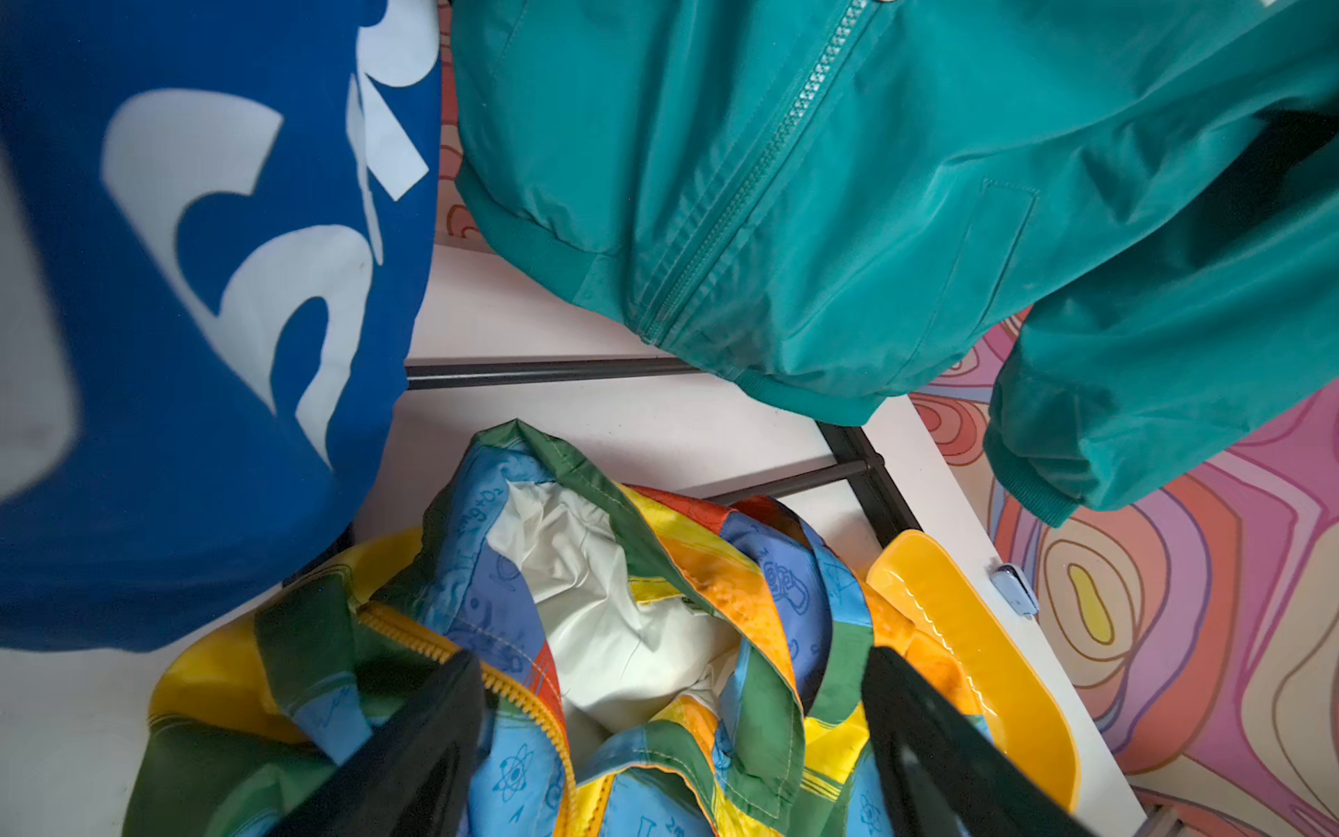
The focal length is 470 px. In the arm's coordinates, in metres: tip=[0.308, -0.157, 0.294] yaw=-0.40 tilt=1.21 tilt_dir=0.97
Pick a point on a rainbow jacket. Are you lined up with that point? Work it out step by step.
Rainbow jacket: at (667, 626)
Spot straight below the gripper: (516, 752)
Offset right in the image ≈ 0.080 m
Offset up in the image ≈ 0.063 m
Image right, in the arm's axes = (cos(yaw), sin(yaw)) = (cos(-0.40), sin(-0.40)) = (0.921, -0.389)
Image up, in the arm's axes = (-sin(yaw), cos(yaw)) = (0.389, 0.921)
Move = offset right × image right + offset up × image up = 0.080 × (0.921, -0.389) + 0.063 × (0.389, 0.921) = (0.098, 0.027) m
Target = tip + move = (0.308, -0.157) + (0.098, 0.027) = (0.406, -0.130) m
Distance to move = √(0.098² + 0.027²) = 0.102 m
Lined up (within 0.02 m)? 0.102 ≥ 0.02, so no
